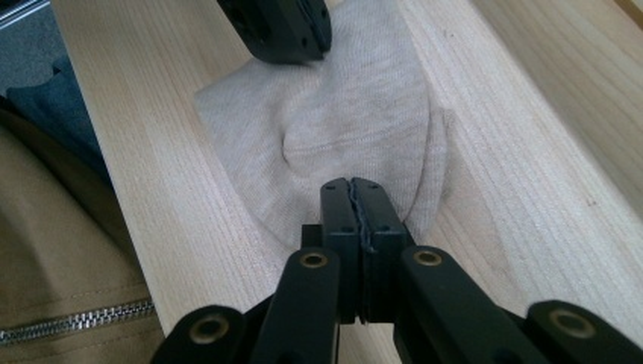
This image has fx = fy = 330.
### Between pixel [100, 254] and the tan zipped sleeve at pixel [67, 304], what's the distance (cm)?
Around 2.4 cm

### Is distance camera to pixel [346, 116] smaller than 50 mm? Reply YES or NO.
NO

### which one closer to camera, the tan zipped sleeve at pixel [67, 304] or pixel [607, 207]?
Pixel [607, 207]

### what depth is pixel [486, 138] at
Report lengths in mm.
Around 123 mm

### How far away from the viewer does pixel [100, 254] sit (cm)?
Around 15.4 cm

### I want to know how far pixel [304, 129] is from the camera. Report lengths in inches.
Around 4.5 in

